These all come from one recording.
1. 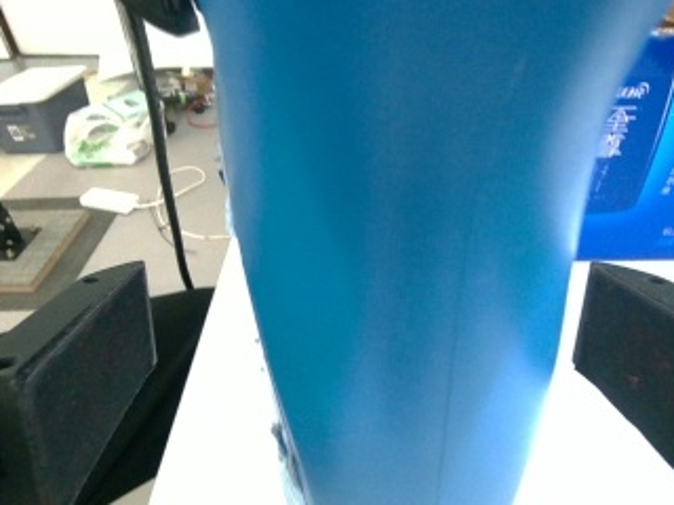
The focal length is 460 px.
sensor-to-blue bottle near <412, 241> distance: 6.6cm.
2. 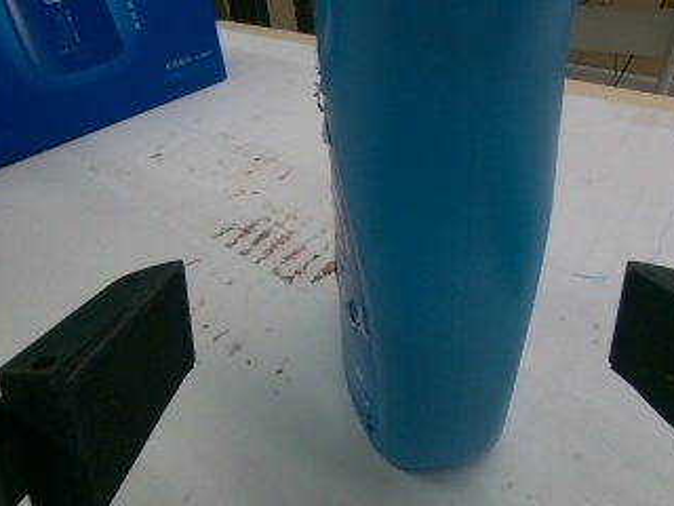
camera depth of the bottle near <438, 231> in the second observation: 8.5cm.
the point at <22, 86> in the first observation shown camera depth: 229.4cm.
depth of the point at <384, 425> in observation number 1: 8.6cm.
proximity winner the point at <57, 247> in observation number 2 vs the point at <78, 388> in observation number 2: The point at <78, 388> in observation number 2.
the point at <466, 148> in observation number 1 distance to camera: 6.0cm.
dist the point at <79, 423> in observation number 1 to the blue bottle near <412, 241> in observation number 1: 5.7cm.
